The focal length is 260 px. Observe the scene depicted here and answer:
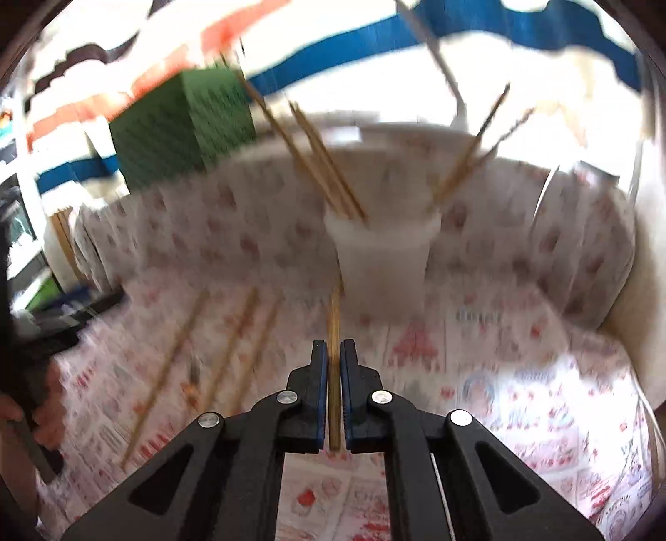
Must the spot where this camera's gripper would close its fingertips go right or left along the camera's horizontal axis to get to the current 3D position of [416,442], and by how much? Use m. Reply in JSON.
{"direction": "right", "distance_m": 0.021}

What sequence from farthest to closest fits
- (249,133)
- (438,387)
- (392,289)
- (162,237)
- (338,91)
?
(162,237) → (249,133) → (338,91) → (392,289) → (438,387)

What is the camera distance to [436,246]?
26.9 centimetres

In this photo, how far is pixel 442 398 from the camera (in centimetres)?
16.6

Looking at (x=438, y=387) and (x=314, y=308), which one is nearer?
(x=438, y=387)

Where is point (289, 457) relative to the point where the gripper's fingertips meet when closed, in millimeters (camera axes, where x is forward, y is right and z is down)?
(14, -31, 84)

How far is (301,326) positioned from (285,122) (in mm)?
282

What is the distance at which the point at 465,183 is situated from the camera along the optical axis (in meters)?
0.212

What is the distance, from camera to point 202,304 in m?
0.286

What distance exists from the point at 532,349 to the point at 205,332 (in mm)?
329

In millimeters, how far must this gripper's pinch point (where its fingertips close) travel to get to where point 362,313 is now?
119

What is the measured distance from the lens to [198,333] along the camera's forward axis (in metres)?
0.246

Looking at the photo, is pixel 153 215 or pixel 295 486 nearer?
pixel 295 486

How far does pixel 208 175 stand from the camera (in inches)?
10.52

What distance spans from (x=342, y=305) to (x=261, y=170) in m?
0.171

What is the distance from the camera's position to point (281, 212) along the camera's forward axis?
0.283 metres

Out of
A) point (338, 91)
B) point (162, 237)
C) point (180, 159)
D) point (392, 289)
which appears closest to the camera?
point (392, 289)

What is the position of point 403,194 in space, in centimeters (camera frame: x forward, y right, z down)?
(23.8, 7.0, -8.6)

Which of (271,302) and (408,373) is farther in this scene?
(271,302)

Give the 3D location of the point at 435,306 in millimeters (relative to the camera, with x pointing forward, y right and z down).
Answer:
(243, 103, 26)

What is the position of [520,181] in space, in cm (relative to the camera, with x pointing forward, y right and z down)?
(19.1, 18.7, -9.9)

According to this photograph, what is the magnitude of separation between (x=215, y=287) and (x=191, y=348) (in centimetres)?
10.3

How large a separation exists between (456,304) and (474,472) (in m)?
0.221

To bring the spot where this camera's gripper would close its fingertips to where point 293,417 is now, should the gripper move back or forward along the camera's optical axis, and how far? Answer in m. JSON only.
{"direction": "back", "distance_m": 0.056}

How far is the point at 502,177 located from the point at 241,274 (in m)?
0.330

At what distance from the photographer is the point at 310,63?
252mm

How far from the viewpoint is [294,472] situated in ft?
0.437
